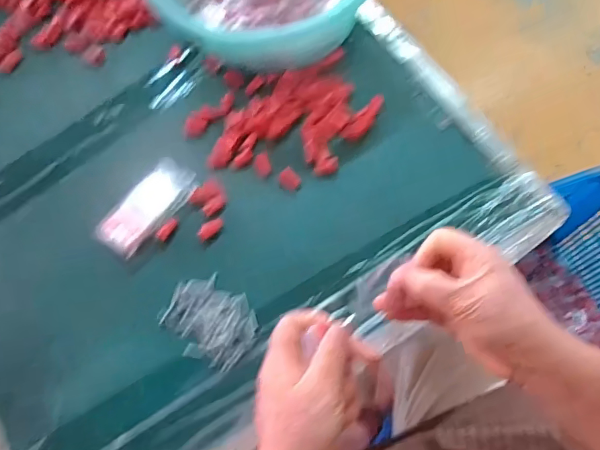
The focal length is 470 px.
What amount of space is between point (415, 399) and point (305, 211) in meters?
0.256

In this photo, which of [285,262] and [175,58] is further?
[175,58]

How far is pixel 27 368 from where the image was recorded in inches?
18.83

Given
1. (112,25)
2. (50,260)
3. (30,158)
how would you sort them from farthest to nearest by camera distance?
(112,25), (30,158), (50,260)

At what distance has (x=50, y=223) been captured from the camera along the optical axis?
0.528 meters

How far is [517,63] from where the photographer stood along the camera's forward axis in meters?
1.549

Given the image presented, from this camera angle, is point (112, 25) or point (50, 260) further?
point (112, 25)

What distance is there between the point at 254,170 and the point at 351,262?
0.150 metres

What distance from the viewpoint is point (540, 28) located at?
151.0 centimetres

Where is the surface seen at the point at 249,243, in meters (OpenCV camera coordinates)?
(-0.052, 0.020, 0.503)

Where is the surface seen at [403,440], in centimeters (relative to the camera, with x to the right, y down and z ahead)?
(10.2, 21.1, 45.3)

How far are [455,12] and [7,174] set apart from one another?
1582mm

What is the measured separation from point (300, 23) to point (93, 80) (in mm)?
269

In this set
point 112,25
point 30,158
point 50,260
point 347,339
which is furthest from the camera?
point 112,25

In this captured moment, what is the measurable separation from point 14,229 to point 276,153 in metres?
0.285

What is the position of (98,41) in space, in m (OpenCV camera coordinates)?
(-0.254, -0.233, 0.634)

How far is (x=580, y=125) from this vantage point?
151.7 centimetres

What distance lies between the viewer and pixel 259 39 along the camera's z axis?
1.782ft

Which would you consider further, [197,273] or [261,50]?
[261,50]

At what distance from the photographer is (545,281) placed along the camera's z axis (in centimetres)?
119.8

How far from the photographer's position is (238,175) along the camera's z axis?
0.535 m

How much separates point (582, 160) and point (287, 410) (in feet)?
5.189

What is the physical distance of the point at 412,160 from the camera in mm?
524
